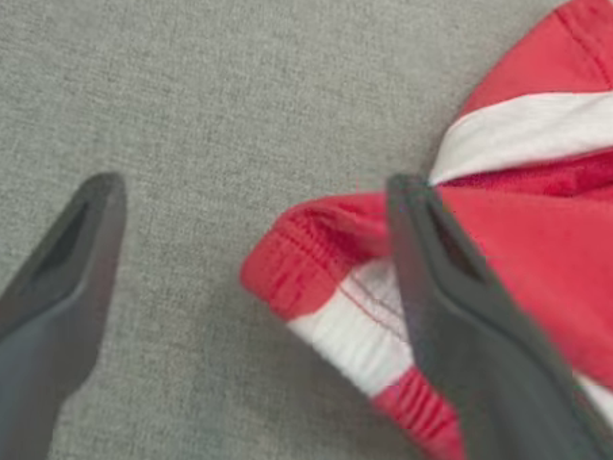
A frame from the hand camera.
Input: Of point [376, 299] and point [311, 429], which lies nearer to the camera?
Output: point [376, 299]
Input: Of the two, point [272, 164] and point [134, 284], which is closest to the camera?
Output: point [134, 284]
Input: Quick one: depth of point [167, 49] in meters? Leave out the unit.
Output: 0.207
Input: What's the distance from my viewpoint to point [102, 16] in meters? Leave out the unit.
Output: 0.203
Input: From the camera, how far is point [137, 325] in meters? Leave out the unit.
Output: 0.166
Input: How far are point [134, 284] and point [311, 429] from each other in meters? Leave out the unit.
Output: 0.058
